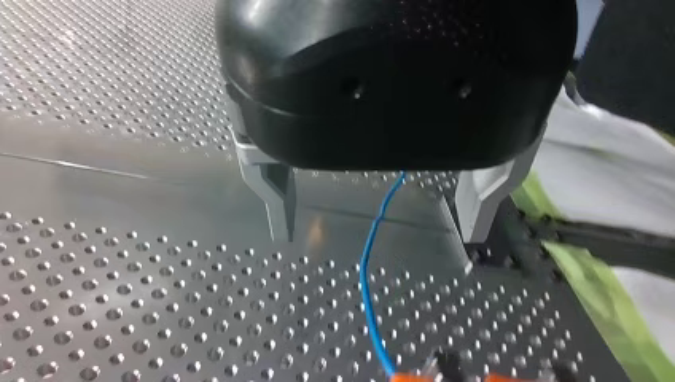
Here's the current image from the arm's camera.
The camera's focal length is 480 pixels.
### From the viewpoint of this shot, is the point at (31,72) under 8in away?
no

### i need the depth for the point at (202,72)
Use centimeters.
57.9cm

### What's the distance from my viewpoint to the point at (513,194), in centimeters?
52.4cm

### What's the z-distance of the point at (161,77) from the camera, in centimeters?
54.1cm

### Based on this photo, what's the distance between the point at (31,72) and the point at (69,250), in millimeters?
268mm

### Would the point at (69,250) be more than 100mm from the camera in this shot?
yes

